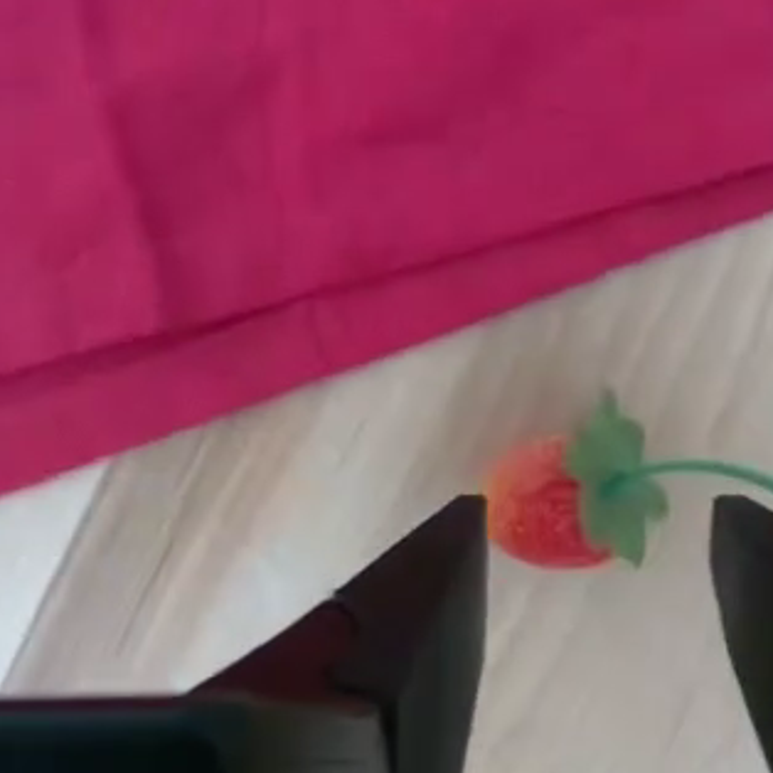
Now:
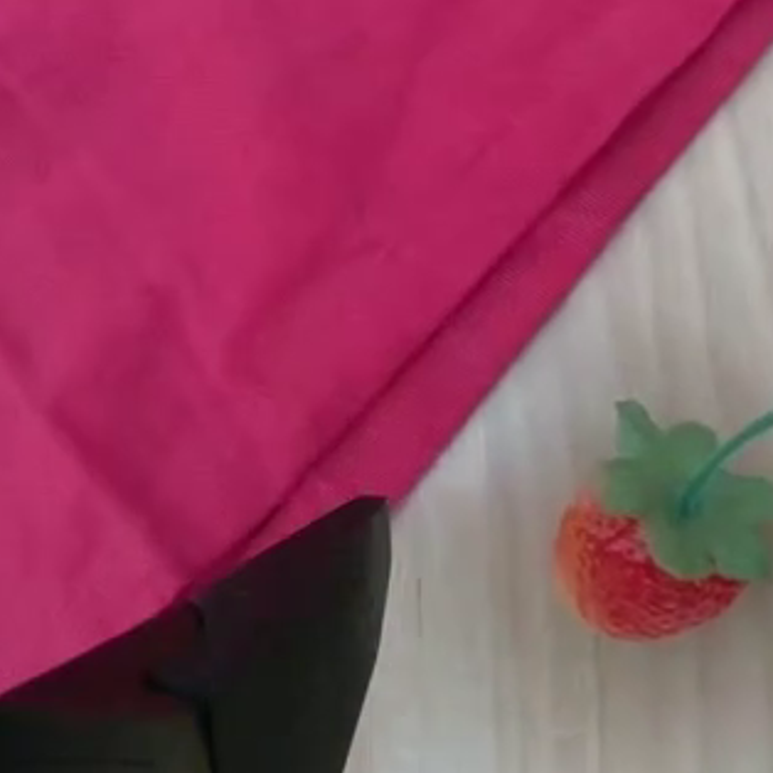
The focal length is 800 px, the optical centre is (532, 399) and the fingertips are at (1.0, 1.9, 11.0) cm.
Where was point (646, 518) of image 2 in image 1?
[582, 486]
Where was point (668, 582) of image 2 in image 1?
[571, 536]
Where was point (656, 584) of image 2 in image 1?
[561, 533]
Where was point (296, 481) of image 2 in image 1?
[305, 293]
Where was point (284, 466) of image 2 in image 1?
[301, 276]
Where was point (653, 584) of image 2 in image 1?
[560, 532]
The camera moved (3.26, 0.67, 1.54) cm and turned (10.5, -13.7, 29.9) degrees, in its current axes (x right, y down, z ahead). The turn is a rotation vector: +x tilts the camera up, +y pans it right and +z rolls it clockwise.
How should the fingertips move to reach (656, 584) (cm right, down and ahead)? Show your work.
Match in image 1: (561, 533)
Lens distortion: small
Corrected for the turn = (561, 533) rotated by (-10.5, 13.7, -29.9) degrees = (866, 606)
Parallax in x = 866 − 656 = 210 px
Pixels from centre = 866 − 532 = 334 px
Depth = (focal length × move right − pixels from centre × move ahead) / parallax = (800 × 3.26 − 334 × 1.54) / 210 = (2608 − 514.36) / 210 = 2093.64 / 210 = 10.0 cm
Right of the camera = (x − centre x) × depth / focal length = (656 − 532) × 10.0 / 800 = 1.6 cm
Down from the camera = (y − centre y) × depth / focal length = (584 − 399) × 10.0 / 800 = 2.3 cm
Offset = (right, down, depth) − fingertips = (1.6, 2.3, 10.0) − (1.0, 1.9, 11.0) = (0.6, 0.4, -1.0) cm
Between the fingers? yes
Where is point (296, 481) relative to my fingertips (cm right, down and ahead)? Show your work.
Match in image 1: (305, 293)
Lens distortion: small
Corrected for the turn = (305, 293) rotated by (-10.5, 13.7, -29.9) degrees = (509, 510)
Parallax in x = 509 − 296 = 213 px
Pixels from centre = 509 − 532 = -23 px
Depth = (focal length × move right − pixels from centre × move ahead) / parallax = (800 × 3.26 − (-23) × 1.54) / 213 = (2608 − (-35.42)) / 213 = 2643.42 / 213 = 12.4 cm
Right of the camera = (x − centre x) × depth / focal length = (296 − 532) × 12.4 / 800 = -3.7 cm
Down from the camera = (y − centre y) × depth / focal length = (481 − 399) × 12.4 / 800 = 1.3 cm
Offset = (right, down, depth) − fingertips = (-3.7, 1.3, 12.4) − (1.0, 1.9, 11.0) = (-4.7, -0.6, 1.4) cm
Between the fingers? no
